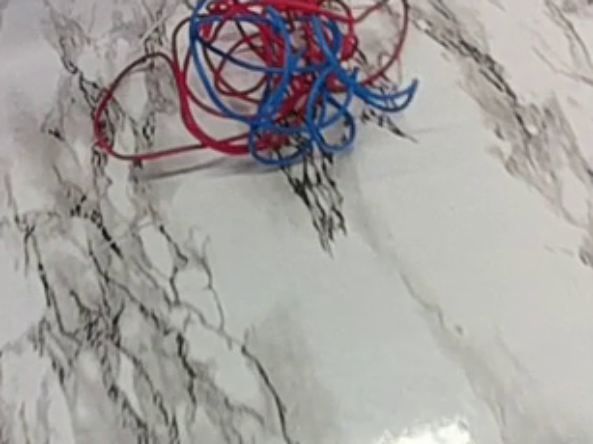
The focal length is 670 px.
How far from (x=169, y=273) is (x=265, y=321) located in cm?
3.8

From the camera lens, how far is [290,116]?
0.809 ft

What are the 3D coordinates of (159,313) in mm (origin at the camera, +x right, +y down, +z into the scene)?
(-47, 31, 223)

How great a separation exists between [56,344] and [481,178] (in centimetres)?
16.9

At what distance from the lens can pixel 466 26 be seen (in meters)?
0.283

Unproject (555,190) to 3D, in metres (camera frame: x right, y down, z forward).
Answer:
(0.104, -0.014, 0.254)

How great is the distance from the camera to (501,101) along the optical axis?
268 millimetres

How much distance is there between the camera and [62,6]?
10.74 inches

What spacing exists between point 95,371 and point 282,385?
0.208 feet

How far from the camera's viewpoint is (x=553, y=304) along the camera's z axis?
0.235m

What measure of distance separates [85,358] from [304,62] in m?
0.131

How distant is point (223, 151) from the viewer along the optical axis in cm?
24.4

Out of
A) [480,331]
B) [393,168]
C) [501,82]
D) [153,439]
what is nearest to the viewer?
[153,439]

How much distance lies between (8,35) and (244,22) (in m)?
0.103

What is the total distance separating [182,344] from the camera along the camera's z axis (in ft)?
0.720

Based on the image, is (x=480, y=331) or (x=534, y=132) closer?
(x=480, y=331)

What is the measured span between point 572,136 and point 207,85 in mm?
152

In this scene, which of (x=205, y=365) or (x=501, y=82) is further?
(x=501, y=82)

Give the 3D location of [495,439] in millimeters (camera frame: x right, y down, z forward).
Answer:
(69, 74, 214)

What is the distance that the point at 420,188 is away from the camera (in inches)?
9.79

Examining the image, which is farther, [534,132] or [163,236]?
[534,132]

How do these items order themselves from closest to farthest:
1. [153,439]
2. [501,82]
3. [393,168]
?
[153,439] < [393,168] < [501,82]

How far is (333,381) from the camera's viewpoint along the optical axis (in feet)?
0.716
